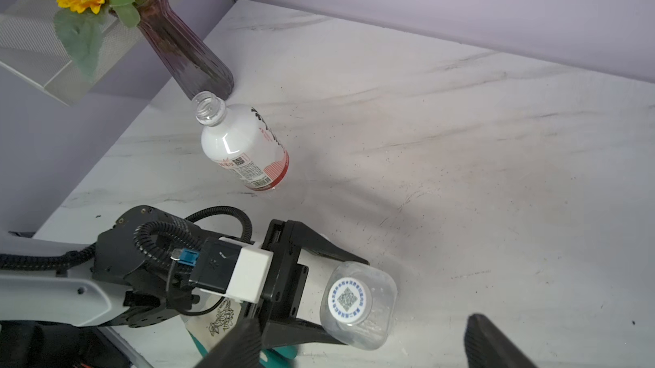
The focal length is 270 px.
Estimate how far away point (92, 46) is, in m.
0.364
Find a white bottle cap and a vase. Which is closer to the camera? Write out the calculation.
White bottle cap: pixel (349, 300), depth ≈ 20.0 cm
Vase: pixel (198, 69), depth ≈ 53.5 cm
Comparison: 20.0 < 53.5
Answer: white bottle cap
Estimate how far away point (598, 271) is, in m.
0.356
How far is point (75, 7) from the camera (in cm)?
35.4
